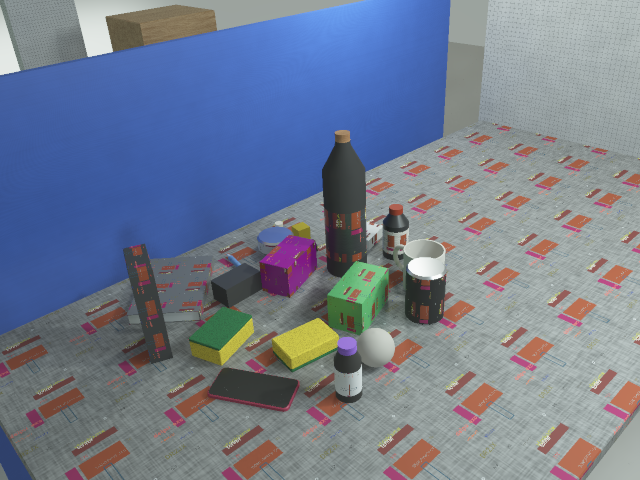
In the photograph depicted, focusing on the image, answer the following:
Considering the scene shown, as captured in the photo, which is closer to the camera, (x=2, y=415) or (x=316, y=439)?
(x=316, y=439)

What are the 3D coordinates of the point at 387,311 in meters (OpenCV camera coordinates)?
(0.132, 0.140, 1.148)

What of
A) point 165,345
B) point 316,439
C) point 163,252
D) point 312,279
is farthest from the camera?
point 163,252

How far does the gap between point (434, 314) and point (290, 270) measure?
0.30 metres

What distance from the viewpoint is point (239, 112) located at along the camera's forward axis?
1569 millimetres

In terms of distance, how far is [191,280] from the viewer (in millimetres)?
1237

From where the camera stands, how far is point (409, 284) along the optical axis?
42.43 inches

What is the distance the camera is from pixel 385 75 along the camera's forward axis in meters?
1.92

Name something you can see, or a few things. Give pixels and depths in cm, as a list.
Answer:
- book (180, 287): 121.6 cm
- can (425, 290): 106.1 cm

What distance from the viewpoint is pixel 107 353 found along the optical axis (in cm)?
108.3

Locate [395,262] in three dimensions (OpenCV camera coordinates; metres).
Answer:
(0.160, 0.048, 1.243)

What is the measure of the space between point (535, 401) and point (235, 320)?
0.53 m

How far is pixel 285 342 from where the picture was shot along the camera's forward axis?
3.388ft

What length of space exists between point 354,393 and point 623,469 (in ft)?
3.23

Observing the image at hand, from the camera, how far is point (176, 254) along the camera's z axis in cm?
158.6

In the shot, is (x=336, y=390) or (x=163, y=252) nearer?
(x=336, y=390)

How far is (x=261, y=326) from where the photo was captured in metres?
1.13

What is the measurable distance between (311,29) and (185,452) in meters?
1.20
